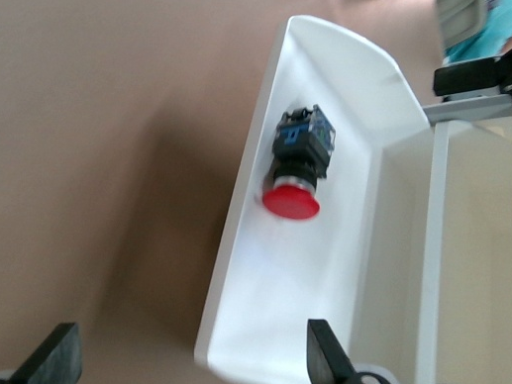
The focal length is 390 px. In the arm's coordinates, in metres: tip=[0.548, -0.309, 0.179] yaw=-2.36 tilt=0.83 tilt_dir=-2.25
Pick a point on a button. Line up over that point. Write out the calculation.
Button: pixel (298, 161)
Where the gripper would land: (28, 268)
Gap right in the image ≈ 0.135 m
Gap up in the image ≈ 0.077 m
Image right, in the arm's axes = (cos(yaw), sin(yaw)) = (cos(-2.36), sin(-2.36)) = (-0.710, -0.704)
Image up, in the arm's axes = (-sin(yaw), cos(yaw)) = (0.704, -0.710)
Move = gap right × image right + gap up × image up = 0.135 × (-0.710, -0.704) + 0.077 × (0.704, -0.710) = (-0.042, -0.150) m
New position = tip + move = (0.548, -0.309) + (-0.042, -0.150) = (0.506, -0.459) m
Length of the move = √((-0.042)² + (-0.150)²) = 0.156 m
Lined up before the move (within 0.02 m)? 0.156 ≥ 0.02, so no
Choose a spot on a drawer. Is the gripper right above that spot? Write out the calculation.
Drawer: pixel (336, 270)
Where the gripper would land: (28, 268)
Gap right in the image ≈ 0.214 m
Gap up in the image ≈ -0.020 m
Image right, in the arm's axes = (cos(yaw), sin(yaw)) = (cos(-2.36), sin(-2.36)) = (-0.710, -0.704)
Image up, in the arm's axes = (-sin(yaw), cos(yaw)) = (0.704, -0.710)
Move = gap right × image right + gap up × image up = 0.214 × (-0.710, -0.704) + (-0.020) × (0.704, -0.710) = (-0.166, -0.136) m
New position = tip + move = (0.548, -0.309) + (-0.166, -0.136) = (0.382, -0.445) m
Length of the move = √((-0.166)² + (-0.136)²) = 0.215 m
Lined up (within 0.02 m)? 0.215 ≥ 0.02, so no
